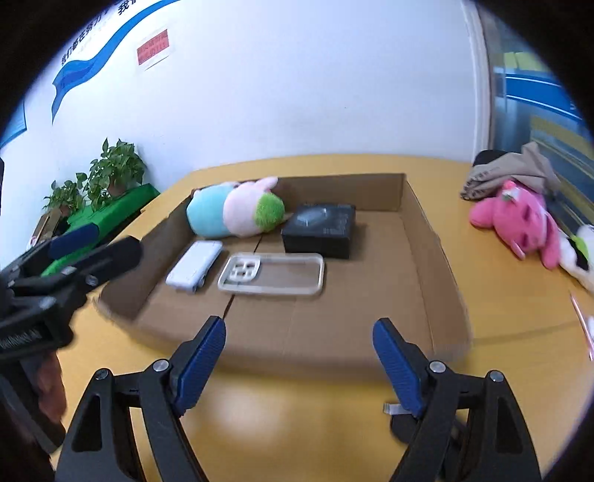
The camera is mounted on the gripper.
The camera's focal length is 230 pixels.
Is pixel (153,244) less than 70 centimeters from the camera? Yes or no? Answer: yes
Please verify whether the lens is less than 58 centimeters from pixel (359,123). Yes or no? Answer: no
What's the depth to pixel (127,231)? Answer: 60.0 centimeters
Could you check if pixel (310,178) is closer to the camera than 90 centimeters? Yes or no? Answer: yes
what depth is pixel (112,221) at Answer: 89.5 centimeters
